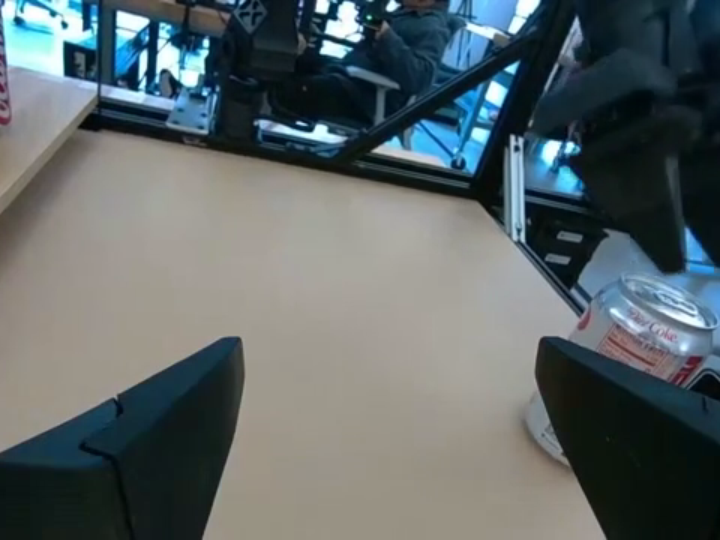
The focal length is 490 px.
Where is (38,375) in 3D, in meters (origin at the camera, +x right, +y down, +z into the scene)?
(-0.186, 0.061, 0.272)

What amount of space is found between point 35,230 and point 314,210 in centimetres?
28.5

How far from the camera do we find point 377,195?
0.679 metres

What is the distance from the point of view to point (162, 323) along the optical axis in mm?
340

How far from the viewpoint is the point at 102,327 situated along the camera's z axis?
318 mm

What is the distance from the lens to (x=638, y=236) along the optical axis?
0.851 ft

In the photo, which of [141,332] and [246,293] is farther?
[246,293]

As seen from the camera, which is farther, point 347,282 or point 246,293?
point 347,282

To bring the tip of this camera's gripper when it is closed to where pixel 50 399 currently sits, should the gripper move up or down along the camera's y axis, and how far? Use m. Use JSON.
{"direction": "down", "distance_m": 0.052}

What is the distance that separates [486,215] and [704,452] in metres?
0.692

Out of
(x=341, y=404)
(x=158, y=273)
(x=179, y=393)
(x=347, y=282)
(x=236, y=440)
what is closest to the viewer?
(x=179, y=393)

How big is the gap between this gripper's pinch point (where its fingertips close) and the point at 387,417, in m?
0.231

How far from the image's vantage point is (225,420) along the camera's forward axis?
0.094 meters

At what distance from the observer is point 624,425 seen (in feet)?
0.258

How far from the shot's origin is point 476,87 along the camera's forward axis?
65.4 cm

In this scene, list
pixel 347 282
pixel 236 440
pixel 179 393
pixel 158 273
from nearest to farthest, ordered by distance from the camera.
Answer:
pixel 179 393 → pixel 236 440 → pixel 158 273 → pixel 347 282

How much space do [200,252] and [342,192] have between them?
263mm

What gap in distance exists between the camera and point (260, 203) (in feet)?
1.794

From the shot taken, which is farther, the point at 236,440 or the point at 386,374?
the point at 386,374

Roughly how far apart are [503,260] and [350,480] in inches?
15.67

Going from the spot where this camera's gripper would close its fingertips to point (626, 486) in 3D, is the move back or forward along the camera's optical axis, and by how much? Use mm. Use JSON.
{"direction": "back", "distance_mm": 31}

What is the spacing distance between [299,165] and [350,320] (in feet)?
1.087

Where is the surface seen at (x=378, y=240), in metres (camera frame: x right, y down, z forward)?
(0.021, -0.033, 0.556)

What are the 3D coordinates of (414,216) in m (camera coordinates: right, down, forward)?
(0.072, -0.071, 0.650)

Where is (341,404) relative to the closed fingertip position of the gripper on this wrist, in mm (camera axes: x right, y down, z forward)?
(-20, 70, 215)

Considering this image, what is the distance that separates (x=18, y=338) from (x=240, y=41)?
40.3 centimetres

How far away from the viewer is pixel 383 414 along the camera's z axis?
0.327 meters
